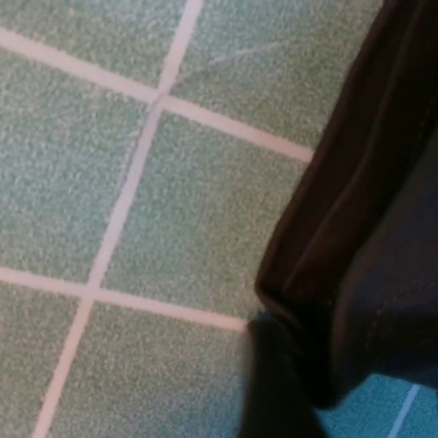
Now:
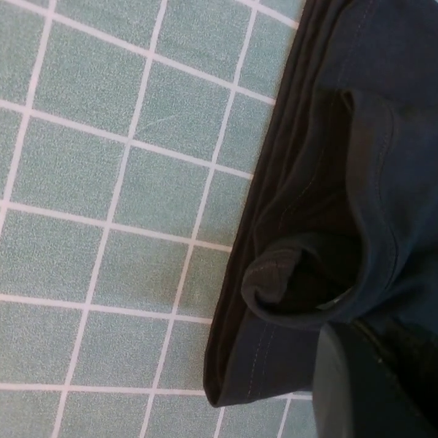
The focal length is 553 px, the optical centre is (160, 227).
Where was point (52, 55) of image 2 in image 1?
out of view
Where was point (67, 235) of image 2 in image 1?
out of view
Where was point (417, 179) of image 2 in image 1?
out of view
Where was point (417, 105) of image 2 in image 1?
out of view
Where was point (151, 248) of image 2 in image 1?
[159, 337]
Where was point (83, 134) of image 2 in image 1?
out of view
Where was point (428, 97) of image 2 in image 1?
out of view
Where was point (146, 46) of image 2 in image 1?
out of view
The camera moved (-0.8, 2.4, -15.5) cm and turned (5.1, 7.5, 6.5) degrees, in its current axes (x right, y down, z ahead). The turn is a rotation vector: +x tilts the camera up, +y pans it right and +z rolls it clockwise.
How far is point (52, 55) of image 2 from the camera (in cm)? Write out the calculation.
Same point in image 1: out of view, so can't triangulate
Depth ≈ 23.4 cm
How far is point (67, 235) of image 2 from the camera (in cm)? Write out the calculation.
Same point in image 1: out of view, so can't triangulate
Depth ≈ 25.0 cm
